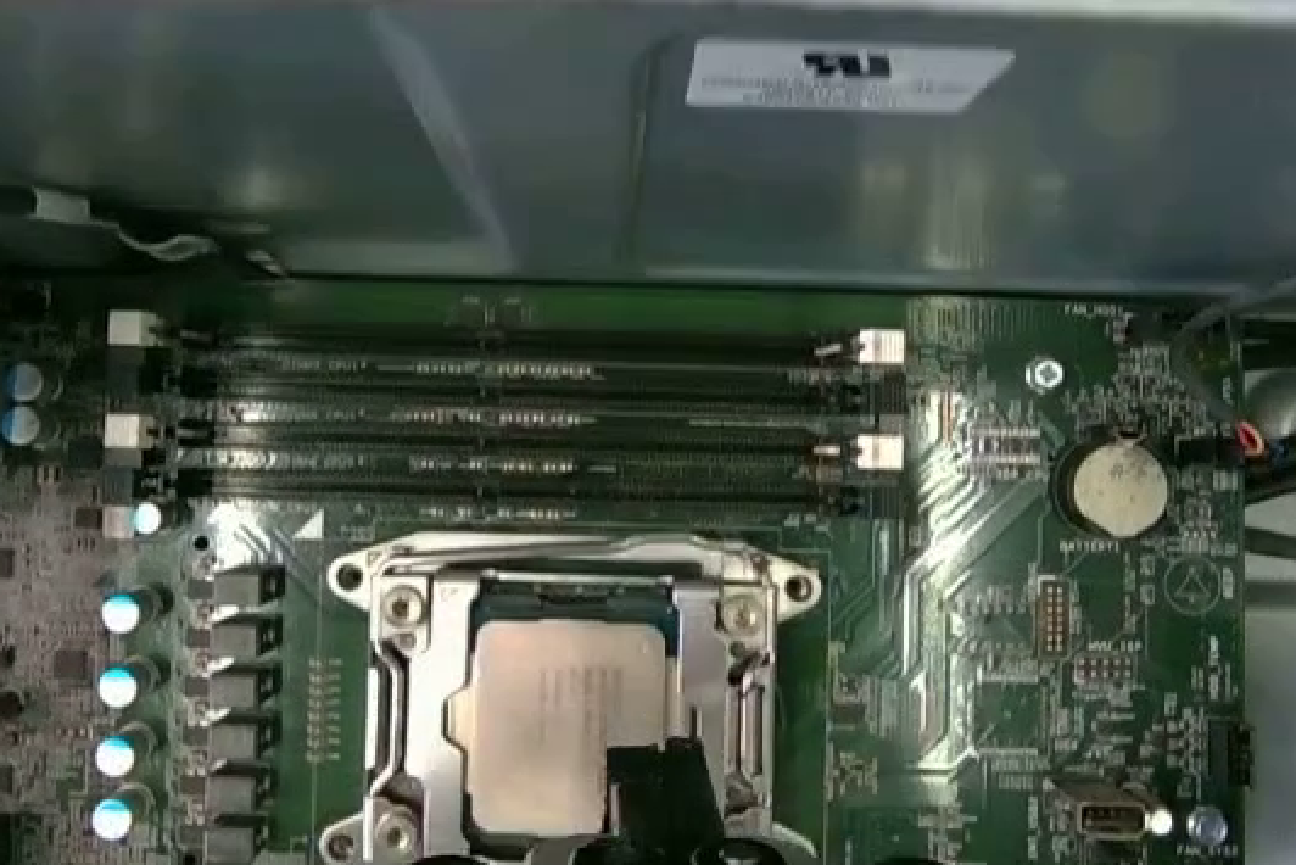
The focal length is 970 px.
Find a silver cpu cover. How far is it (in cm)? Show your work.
Position in the image: (527, 654)
Edge pixels: (365, 703), (772, 708)
Size in the image = √((772 − 365)² + (708 − 703)²) = 407 px
Actual size ≈ 8.3 cm
Distance = focal length × actual size / size in the image = 970 × 8.3 / 407 = 19.8 cm
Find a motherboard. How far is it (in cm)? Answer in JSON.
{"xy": [257, 595], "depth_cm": 19.5}
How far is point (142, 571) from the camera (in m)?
0.20
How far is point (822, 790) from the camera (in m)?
0.20
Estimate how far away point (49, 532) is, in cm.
20.2
